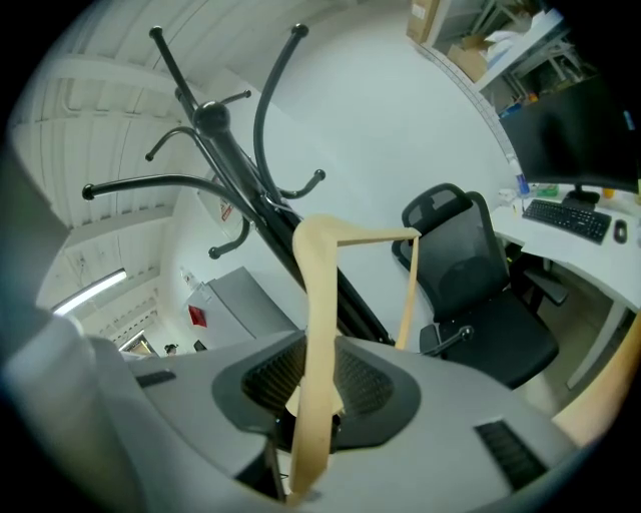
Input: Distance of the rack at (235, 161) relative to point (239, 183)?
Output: 0.029 meters
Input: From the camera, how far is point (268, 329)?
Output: 0.981 meters
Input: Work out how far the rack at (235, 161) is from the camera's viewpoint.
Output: 0.154 meters
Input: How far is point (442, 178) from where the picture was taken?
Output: 0.682 meters
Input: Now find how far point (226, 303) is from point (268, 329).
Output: 0.343 meters
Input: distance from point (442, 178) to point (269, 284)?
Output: 1.312 meters
